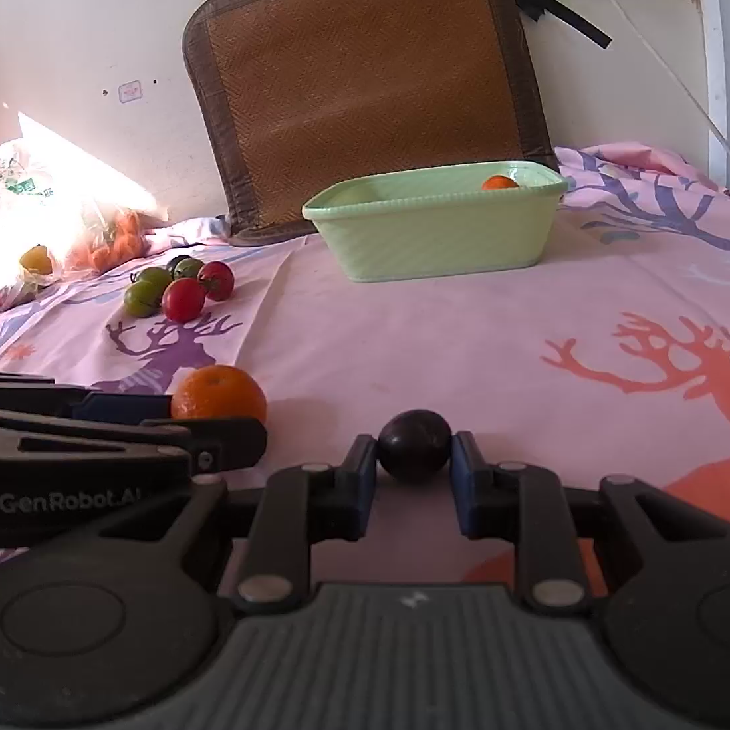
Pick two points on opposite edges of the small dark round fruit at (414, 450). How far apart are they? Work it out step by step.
Physical size ≈ 2.1 cm
Opposite edges: (414, 409), (414, 482)
Size in pixels = 482 − 409 = 73 px
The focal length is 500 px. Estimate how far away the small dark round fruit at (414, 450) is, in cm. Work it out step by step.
Depth = focal length × physical size / size in pixels = 500 × 2.1 / 73 = 14.4 cm
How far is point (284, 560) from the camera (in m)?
0.06
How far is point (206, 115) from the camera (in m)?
0.52
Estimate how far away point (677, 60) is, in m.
0.51
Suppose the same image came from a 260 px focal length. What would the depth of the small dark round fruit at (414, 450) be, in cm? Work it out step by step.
Depth = focal length × physical size / size in pixels = 260 × 2.1 / 73 = 7.5 cm
